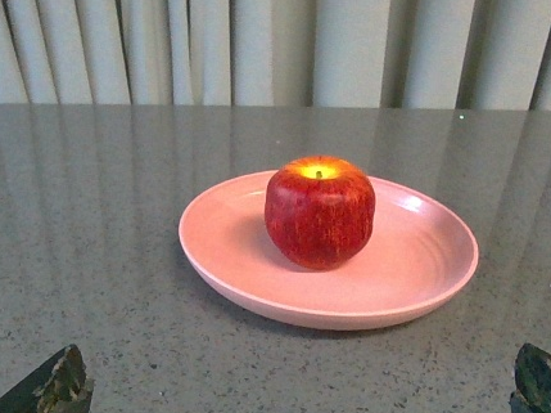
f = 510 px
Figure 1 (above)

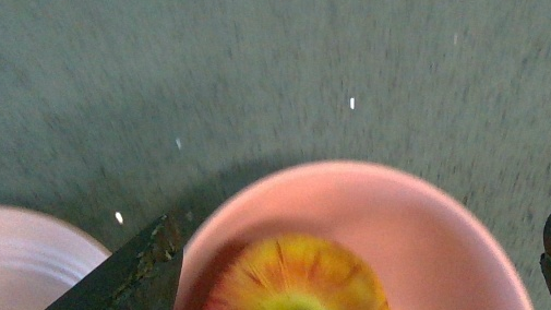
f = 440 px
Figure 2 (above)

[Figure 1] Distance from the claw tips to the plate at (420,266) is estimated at 26.5 cm.
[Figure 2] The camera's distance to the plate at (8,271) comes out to 19.3 cm.
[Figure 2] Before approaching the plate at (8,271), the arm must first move 14.5 cm to the left and 8.2 cm down.
